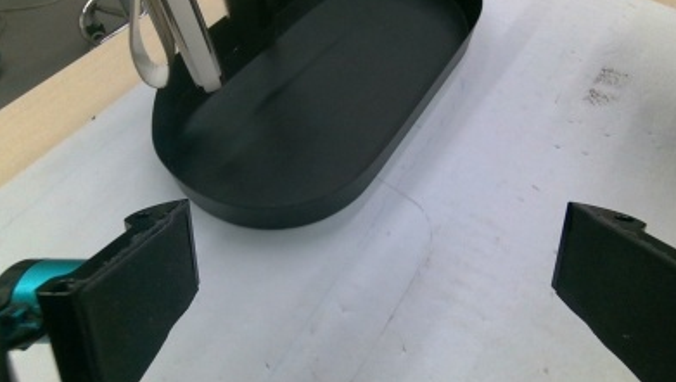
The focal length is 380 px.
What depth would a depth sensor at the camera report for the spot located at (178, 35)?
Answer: 18.3 centimetres
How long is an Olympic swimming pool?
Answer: An Olympic swimming pool is 50 metres long.
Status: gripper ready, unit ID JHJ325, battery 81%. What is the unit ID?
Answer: The unit ID is JHJ325.
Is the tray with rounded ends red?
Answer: No, it's black.
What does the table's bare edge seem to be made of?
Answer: Light-coloured wood
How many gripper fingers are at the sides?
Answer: There are two gripper fingers, one on each side.
